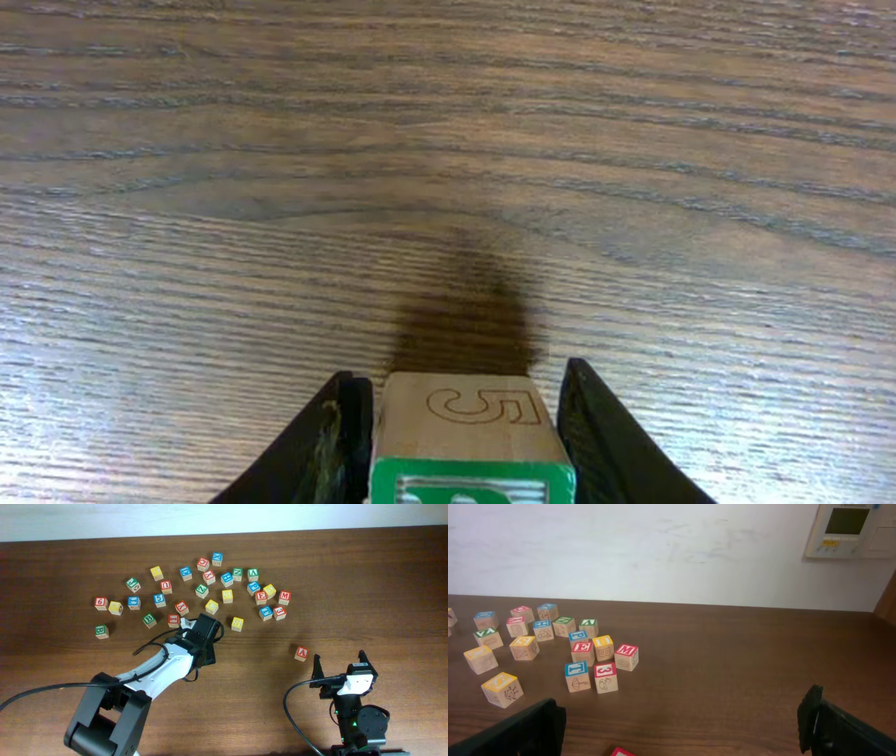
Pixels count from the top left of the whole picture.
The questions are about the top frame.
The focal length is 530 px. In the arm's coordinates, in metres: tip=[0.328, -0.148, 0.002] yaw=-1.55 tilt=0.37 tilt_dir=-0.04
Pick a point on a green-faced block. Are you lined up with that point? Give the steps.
Green-faced block: pixel (468, 439)
Where the gripper would land: (441, 400)
Offset right in the picture ~ 0.004 m
Offset up in the picture ~ 0.000 m
Picture right, in the arm's axes = (cos(yaw), sin(yaw)) = (cos(-1.55), sin(-1.55)) = (0.021, -1.000)
Picture up, in the arm's axes = (-sin(yaw), cos(yaw)) = (1.000, 0.021)
Move = offset right * picture right + offset up * picture up = 0.004 * (0.021, -1.000) + 0.000 * (1.000, 0.021) = (0.000, -0.004) m
Target = tip + move = (0.328, -0.148) + (0.000, -0.004) = (0.328, -0.152) m
Length of the move = sqrt(0.000**2 + (-0.004)**2) = 0.004 m
Lined up (within 0.02 m)? 0.004 < 0.02, so yes
